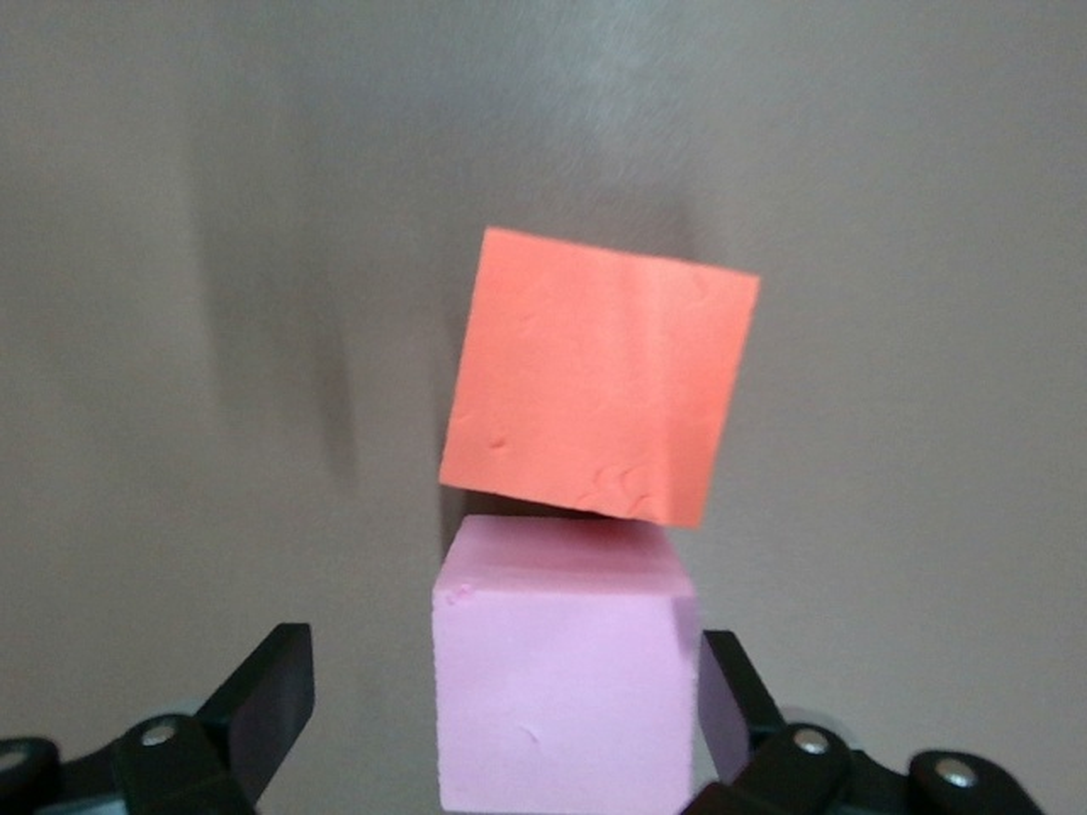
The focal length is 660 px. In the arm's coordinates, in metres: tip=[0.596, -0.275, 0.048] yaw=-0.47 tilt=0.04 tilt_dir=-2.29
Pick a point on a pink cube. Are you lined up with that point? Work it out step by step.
Pink cube: at (563, 678)
Where the gripper would land: (507, 663)
Error right in the picture ≈ 0.014 m
Error up in the picture ≈ 0.001 m
Picture right, in the arm's axes = (cos(yaw), sin(yaw)) = (cos(-0.47), sin(-0.47)) = (0.892, -0.453)
Picture up, in the arm's axes = (-sin(yaw), cos(yaw)) = (0.453, 0.892)
Move = error right × picture right + error up × picture up = 0.014 × (0.892, -0.453) + 0.001 × (0.453, 0.892) = (0.013, -0.005) m
New position = tip + move = (0.596, -0.275) + (0.013, -0.005) = (0.609, -0.280) m
Length of the move = √(0.013² + (-0.005)²) = 0.014 m
Lined up (within 0.02 m)? 0.014 < 0.02, so yes
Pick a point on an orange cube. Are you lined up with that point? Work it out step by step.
Orange cube: at (598, 382)
Where the gripper would land: (507, 663)
Error right in the picture ≈ 0.022 m
Error up in the picture ≈ 0.071 m
Picture right, in the arm's axes = (cos(yaw), sin(yaw)) = (cos(-0.47), sin(-0.47)) = (0.892, -0.453)
Picture up, in the arm's axes = (-sin(yaw), cos(yaw)) = (0.453, 0.892)
Move = error right × picture right + error up × picture up = 0.022 × (0.892, -0.453) + 0.071 × (0.453, 0.892) = (0.052, 0.053) m
New position = tip + move = (0.596, -0.275) + (0.052, 0.053) = (0.648, -0.222) m
Length of the move = √(0.052² + 0.053²) = 0.074 m
Lined up (within 0.02 m)? 0.074 ≥ 0.02, so no
